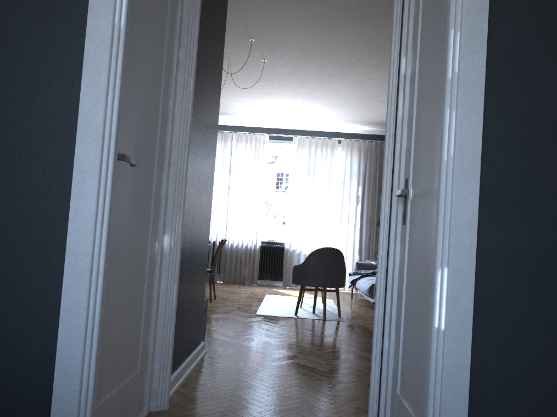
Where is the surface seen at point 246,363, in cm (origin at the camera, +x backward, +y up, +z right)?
(-330, -106, -21)

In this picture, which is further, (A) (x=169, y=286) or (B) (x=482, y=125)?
(A) (x=169, y=286)

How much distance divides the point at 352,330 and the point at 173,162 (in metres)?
3.16

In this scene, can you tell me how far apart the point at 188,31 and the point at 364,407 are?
2.14 meters

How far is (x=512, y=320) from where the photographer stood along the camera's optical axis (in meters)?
1.39

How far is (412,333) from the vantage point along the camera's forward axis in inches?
76.7

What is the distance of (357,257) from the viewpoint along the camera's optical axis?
8794mm

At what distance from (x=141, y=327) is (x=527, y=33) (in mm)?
1844

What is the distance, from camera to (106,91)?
1442mm

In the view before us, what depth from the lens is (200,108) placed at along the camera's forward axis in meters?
2.95

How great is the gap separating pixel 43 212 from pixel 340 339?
11.0 ft

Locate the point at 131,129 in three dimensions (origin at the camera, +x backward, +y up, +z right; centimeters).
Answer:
(-187, 30, -56)

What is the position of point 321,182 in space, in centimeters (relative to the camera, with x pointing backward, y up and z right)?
(-890, 48, 79)

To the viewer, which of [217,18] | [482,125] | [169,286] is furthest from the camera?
[217,18]

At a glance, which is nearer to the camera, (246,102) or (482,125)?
(482,125)

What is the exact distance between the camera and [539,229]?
55.1 inches

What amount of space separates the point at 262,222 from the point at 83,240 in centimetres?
755

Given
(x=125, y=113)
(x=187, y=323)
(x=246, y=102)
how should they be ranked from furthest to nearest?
(x=246, y=102), (x=187, y=323), (x=125, y=113)

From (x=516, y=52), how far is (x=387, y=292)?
123cm

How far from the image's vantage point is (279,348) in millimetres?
3818

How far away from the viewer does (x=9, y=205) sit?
4.79 ft

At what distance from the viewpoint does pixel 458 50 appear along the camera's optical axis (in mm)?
1425
